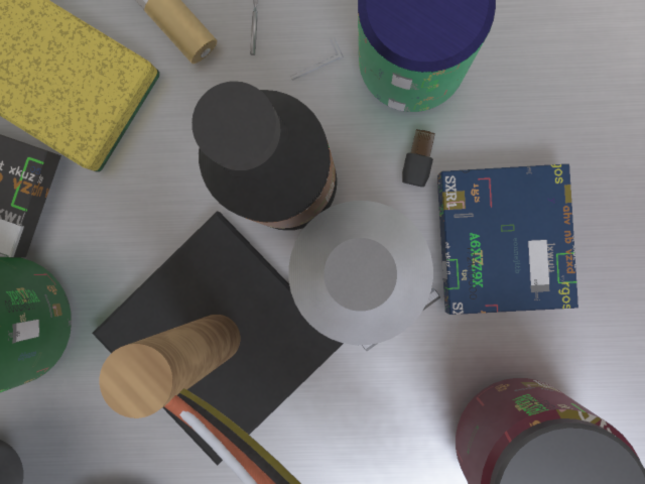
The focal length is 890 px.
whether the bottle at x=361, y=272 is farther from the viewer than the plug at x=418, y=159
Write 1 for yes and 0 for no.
0
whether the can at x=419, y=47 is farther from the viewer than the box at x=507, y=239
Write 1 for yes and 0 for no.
0
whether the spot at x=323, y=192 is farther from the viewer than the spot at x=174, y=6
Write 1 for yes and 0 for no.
0
